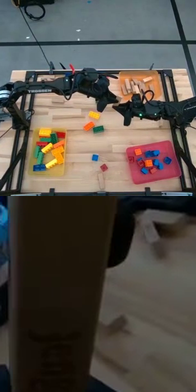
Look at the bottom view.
Need to know how much deeper pixel (104, 349) is than pixel (79, 232).
A: 11 inches
B: 17 inches
C: 8 inches
Answer:
B
How far back from the lens is the long tan wooden block @ (62, 274) (inches)? Round it.
Answer:
3 inches
Please verify whether the lens is less than 1.5 inches from pixel (49, 264).
A: No
B: Yes
Answer:
A
in the picture how much farther away pixel (195, 313) is than pixel (17, 250)
A: 11 inches
B: 23 inches
C: 8 inches
D: 16 inches
Answer:
D
Camera distance of pixel (13, 340) (inches)? Round it.
Answer:
3 inches
Now find how far the long tan wooden block @ (62, 274) is from pixel (104, 349).
A: 17 inches
B: 24 inches
Answer:
A
